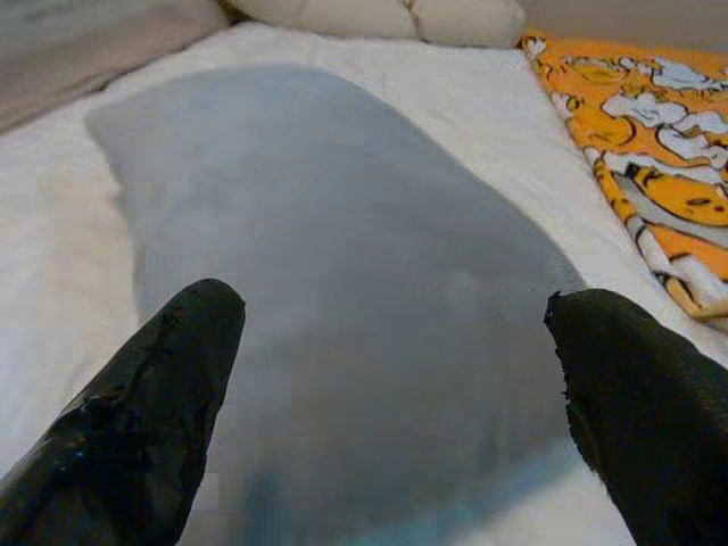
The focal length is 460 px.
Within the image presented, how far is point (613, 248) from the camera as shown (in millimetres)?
453

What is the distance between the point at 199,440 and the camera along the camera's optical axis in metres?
0.076

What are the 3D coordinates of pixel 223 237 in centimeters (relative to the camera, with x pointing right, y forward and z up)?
(-6.4, 21.5, 1.7)

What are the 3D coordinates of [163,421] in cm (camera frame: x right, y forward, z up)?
(-2.8, 6.6, -2.1)

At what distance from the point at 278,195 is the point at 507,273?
11.5cm

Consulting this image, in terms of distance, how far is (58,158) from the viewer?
0.509 metres

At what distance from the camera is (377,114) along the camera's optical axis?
0.985 feet

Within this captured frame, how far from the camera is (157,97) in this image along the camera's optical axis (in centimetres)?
35.8

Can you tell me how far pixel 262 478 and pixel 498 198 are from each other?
7.12 inches

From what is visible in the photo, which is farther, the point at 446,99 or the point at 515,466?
the point at 446,99

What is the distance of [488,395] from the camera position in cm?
19.2

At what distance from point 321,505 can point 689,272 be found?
0.409m

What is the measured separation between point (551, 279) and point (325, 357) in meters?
0.117

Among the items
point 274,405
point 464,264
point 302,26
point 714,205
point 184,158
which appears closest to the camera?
point 274,405

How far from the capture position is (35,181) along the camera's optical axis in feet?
1.537

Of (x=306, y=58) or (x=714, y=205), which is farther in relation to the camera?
(x=306, y=58)

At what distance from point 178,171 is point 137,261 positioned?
5.7 centimetres

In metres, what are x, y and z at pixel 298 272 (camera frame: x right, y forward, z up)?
(-0.027, 0.196, 0.000)

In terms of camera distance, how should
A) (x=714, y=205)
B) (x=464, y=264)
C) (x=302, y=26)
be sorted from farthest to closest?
(x=302, y=26) → (x=714, y=205) → (x=464, y=264)

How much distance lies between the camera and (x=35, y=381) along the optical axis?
296mm

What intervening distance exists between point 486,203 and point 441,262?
2.16 inches

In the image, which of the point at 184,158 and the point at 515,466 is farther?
the point at 184,158

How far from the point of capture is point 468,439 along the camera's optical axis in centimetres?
18.9
